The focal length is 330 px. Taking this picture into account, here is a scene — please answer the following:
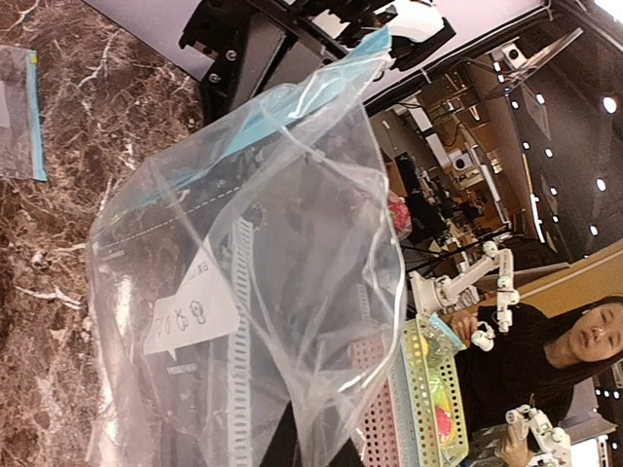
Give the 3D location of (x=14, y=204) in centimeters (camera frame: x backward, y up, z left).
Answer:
(-25.2, 3.1, 29.6)

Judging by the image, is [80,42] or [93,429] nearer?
[93,429]

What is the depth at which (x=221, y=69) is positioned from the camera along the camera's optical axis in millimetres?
169

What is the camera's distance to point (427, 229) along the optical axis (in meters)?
3.669

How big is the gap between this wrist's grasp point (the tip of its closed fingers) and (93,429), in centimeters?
27.8

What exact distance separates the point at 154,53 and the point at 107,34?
102mm

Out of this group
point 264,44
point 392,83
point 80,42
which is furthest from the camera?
point 392,83

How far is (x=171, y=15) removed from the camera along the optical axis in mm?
523

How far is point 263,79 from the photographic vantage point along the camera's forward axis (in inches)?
5.83

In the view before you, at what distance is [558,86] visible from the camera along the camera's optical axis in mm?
3202

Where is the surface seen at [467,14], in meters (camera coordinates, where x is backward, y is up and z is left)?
(-0.535, 0.463, -0.345)

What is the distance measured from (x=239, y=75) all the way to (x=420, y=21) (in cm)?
35.2

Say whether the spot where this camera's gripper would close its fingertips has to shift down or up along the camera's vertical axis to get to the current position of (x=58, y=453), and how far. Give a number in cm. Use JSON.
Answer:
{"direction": "down", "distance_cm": 14.1}

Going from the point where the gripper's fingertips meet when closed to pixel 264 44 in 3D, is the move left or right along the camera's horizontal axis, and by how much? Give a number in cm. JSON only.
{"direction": "left", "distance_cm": 2.1}

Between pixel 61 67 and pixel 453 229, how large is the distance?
173.43 inches

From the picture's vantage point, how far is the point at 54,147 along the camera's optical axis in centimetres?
31.0

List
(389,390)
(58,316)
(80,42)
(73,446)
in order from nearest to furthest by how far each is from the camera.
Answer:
(73,446) < (58,316) < (80,42) < (389,390)

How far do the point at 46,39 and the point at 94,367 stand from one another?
1.487 ft

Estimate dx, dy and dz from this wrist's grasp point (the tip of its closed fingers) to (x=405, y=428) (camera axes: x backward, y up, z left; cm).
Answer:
(-38.9, -27.3, -17.1)

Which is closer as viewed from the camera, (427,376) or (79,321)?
(79,321)

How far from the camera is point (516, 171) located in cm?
454.9

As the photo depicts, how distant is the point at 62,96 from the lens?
0.337 metres

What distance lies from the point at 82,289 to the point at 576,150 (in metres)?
5.001

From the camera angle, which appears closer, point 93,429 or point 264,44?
point 264,44

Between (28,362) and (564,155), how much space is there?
527.2 cm

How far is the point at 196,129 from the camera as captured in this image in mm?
536

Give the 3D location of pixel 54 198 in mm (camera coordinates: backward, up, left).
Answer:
(-294, 39, 272)
